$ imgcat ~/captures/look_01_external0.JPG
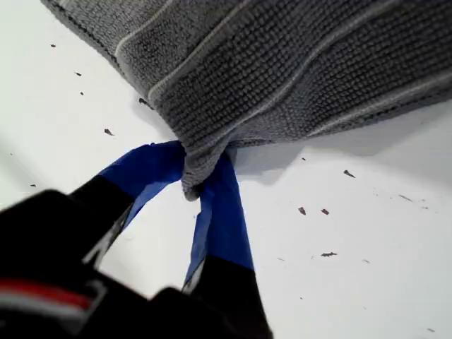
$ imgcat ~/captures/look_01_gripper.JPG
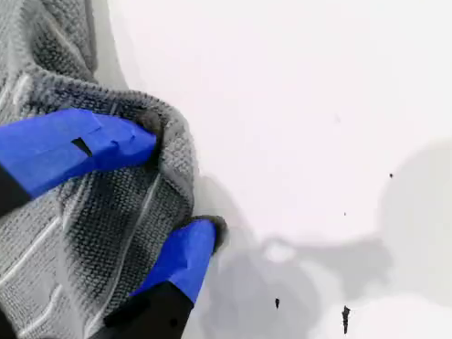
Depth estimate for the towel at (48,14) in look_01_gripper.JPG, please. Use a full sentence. The estimated depth of the towel at (48,14) in look_01_gripper.JPG from the camera is 13.7 cm.
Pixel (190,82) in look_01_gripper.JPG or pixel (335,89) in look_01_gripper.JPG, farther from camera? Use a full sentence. In terms of distance to the camera, between pixel (190,82) in look_01_gripper.JPG and pixel (335,89) in look_01_gripper.JPG the larger belongs to pixel (190,82) in look_01_gripper.JPG.
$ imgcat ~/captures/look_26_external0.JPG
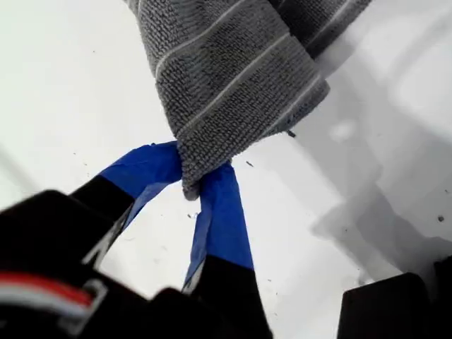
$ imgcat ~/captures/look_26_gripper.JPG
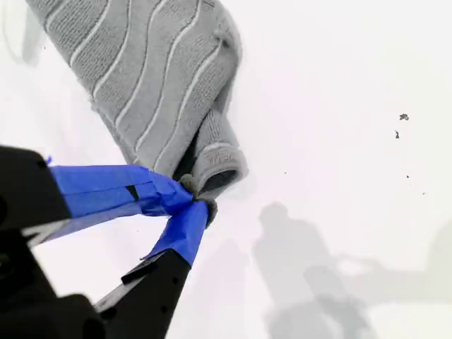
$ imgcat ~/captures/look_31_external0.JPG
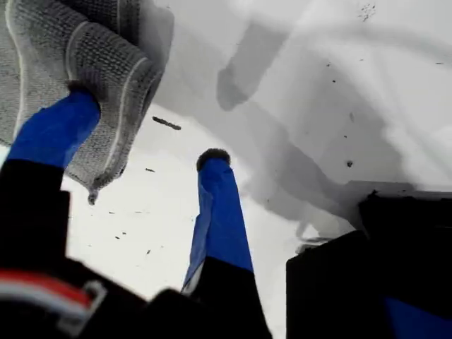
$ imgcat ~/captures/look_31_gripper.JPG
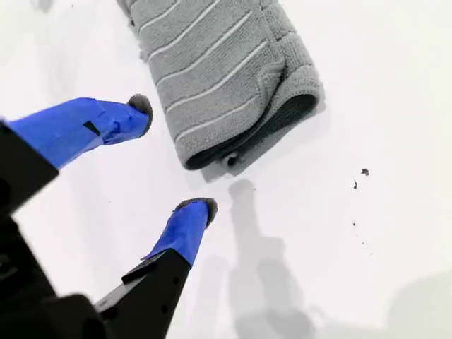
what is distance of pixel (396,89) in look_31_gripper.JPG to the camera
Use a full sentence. The image puts pixel (396,89) in look_31_gripper.JPG at a depth of 16.4 cm.
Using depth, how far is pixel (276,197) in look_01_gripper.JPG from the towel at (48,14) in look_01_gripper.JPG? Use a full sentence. A straight line from pixel (276,197) in look_01_gripper.JPG to the towel at (48,14) in look_01_gripper.JPG would be 9.4 cm long.
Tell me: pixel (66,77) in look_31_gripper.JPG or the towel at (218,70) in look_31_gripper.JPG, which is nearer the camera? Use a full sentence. Pixel (66,77) in look_31_gripper.JPG and the towel at (218,70) in look_31_gripper.JPG differ in depth, and the closer of them is the towel at (218,70) in look_31_gripper.JPG.
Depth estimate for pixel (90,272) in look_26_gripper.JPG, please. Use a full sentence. The camera is separated from pixel (90,272) in look_26_gripper.JPG by 29.7 cm.
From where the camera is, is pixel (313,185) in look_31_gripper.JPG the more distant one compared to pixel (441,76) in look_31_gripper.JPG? yes
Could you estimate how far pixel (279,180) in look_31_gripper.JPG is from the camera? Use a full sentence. Measured from the camera, pixel (279,180) in look_31_gripper.JPG is 19.4 cm away.
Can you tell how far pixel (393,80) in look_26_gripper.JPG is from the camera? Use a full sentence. In camera coordinates, pixel (393,80) in look_26_gripper.JPG has a depth of 15.4 cm.
